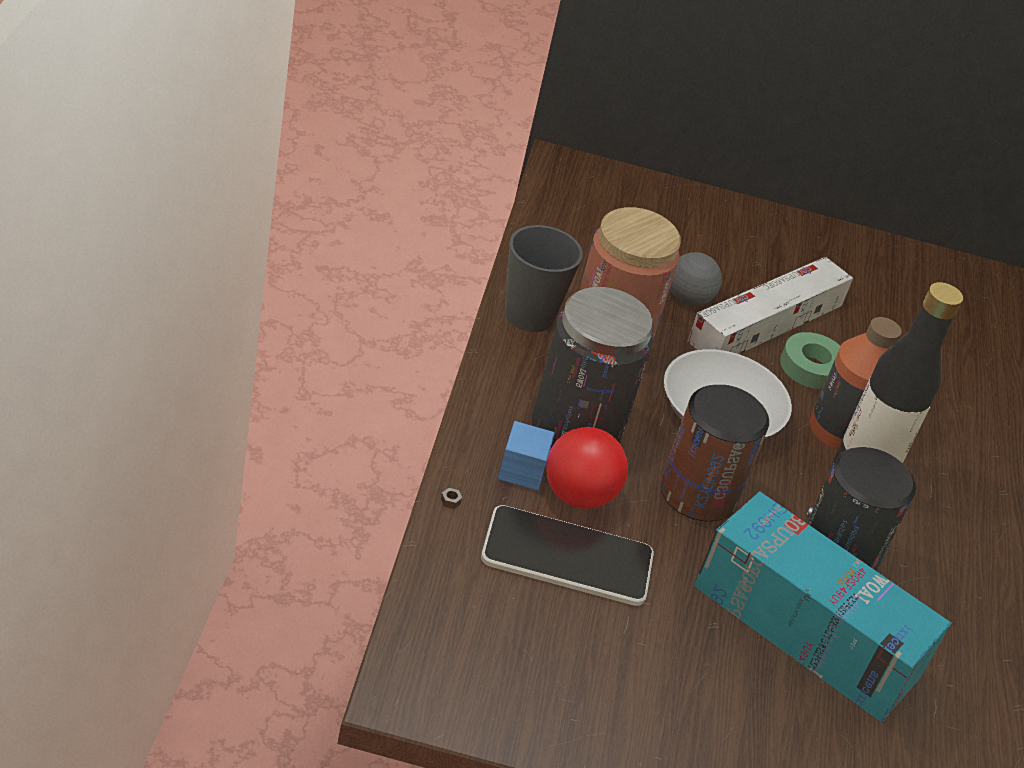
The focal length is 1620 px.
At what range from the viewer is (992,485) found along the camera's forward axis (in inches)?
62.90

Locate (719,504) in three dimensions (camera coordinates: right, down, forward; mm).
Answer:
(187, 109, 1467)

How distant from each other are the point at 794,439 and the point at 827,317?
0.212 meters

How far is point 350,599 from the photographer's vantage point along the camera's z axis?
8.125 ft

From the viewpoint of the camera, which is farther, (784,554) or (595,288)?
(595,288)

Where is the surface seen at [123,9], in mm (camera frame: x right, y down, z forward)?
(-299, -289, 1251)

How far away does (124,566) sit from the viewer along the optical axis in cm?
176.2

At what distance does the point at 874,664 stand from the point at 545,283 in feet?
1.624

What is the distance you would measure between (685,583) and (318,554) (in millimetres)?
1200

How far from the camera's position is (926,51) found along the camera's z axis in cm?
180.0

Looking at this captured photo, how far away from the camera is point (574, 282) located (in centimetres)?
171.4

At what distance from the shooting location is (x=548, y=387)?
1484 mm

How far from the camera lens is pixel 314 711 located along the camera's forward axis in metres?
2.313

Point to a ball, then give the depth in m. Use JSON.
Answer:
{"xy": [587, 467], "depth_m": 1.419}

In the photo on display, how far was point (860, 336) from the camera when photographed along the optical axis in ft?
5.082

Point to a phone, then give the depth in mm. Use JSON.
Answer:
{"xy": [568, 555], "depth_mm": 1412}

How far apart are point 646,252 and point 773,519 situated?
288mm

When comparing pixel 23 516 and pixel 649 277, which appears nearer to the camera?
pixel 23 516

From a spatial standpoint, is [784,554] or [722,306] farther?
[722,306]
